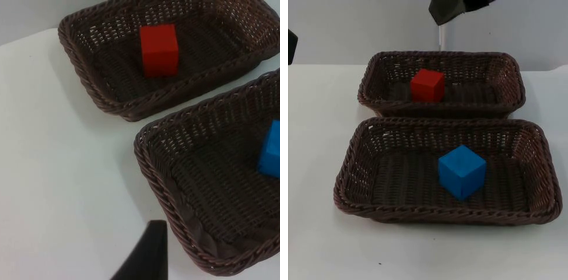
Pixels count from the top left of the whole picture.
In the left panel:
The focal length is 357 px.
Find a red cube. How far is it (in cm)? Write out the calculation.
Location: (159, 49)
Opposite edges: (157, 25), (162, 74)
Apparent span = √((162 - 157)² + (74 - 25)²) = 49 px
Real span ≈ 6.7 cm
Depth = focal length × real span / apparent span = 357 × 6.7 / 49 = 48.8 cm
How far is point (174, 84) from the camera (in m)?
0.45
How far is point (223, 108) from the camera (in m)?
0.46
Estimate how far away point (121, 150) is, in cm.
48.4
